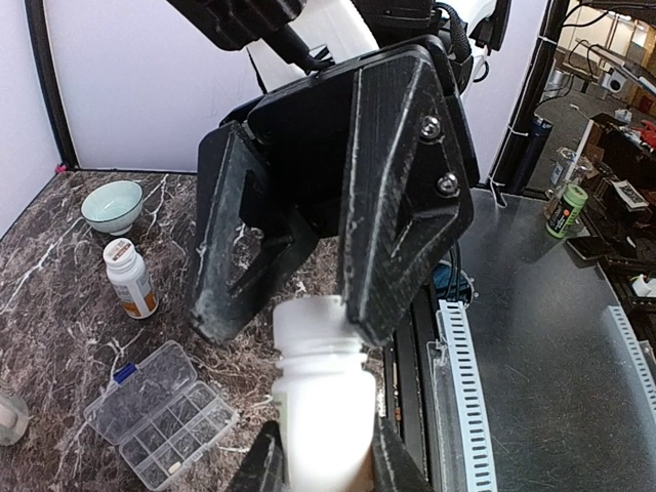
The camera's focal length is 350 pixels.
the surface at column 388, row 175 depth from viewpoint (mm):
80
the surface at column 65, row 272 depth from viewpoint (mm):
458
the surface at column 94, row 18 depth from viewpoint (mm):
502
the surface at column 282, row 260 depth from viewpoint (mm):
135
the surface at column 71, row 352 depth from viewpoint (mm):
369
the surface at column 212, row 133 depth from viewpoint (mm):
130
